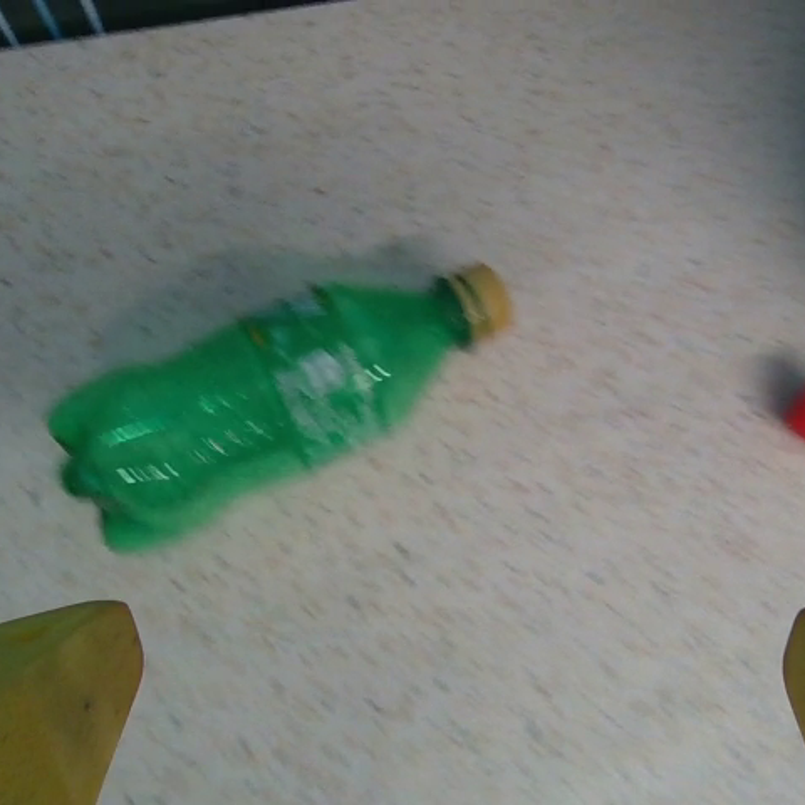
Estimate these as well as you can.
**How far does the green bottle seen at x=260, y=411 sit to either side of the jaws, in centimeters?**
6.3 cm left

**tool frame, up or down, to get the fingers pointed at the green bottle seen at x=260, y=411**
down

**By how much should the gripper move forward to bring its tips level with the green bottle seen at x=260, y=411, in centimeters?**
11.3 cm

